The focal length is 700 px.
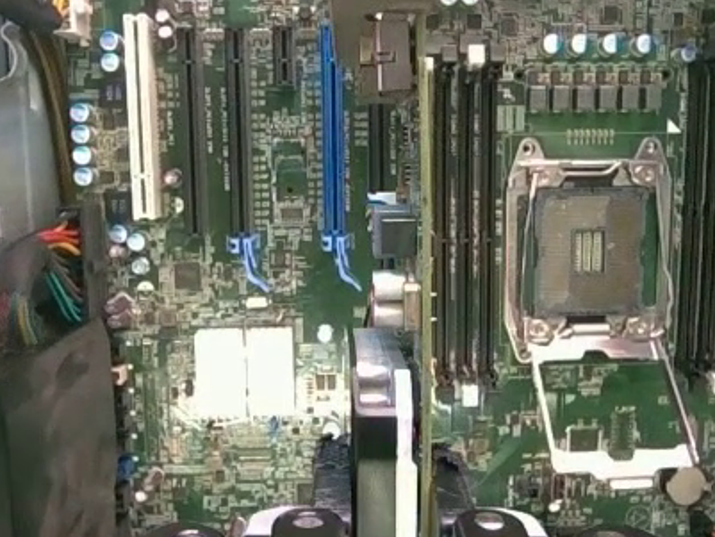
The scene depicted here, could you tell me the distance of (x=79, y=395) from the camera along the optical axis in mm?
262

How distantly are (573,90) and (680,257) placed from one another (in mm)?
93

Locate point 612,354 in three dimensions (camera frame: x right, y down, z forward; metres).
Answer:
(0.115, 0.038, 0.317)

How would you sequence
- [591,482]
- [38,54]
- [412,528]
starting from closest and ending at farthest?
[412,528] → [38,54] → [591,482]

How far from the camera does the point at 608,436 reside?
338mm

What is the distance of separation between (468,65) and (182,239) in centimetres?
14.6

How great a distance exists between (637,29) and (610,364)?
15.3cm

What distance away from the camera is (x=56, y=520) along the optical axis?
0.241 meters

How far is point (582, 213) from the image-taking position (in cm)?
31.8

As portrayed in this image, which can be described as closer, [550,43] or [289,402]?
[550,43]

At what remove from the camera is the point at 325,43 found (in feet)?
0.970

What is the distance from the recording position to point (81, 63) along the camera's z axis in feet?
0.987

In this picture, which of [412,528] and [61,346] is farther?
[61,346]

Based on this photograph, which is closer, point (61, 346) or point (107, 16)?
point (61, 346)

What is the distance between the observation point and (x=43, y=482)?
0.231m

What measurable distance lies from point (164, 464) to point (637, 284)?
236 millimetres

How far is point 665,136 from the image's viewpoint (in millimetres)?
316

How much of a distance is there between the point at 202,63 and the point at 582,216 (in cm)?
18.2

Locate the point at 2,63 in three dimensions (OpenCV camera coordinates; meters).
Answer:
(-0.134, -0.077, 0.260)

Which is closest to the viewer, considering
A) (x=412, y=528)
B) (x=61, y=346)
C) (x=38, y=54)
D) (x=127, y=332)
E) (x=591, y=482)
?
(x=412, y=528)

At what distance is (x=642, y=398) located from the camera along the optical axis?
0.336 m

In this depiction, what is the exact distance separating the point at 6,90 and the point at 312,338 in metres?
0.163

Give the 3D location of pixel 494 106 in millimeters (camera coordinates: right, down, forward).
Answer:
(60, -71, 307)
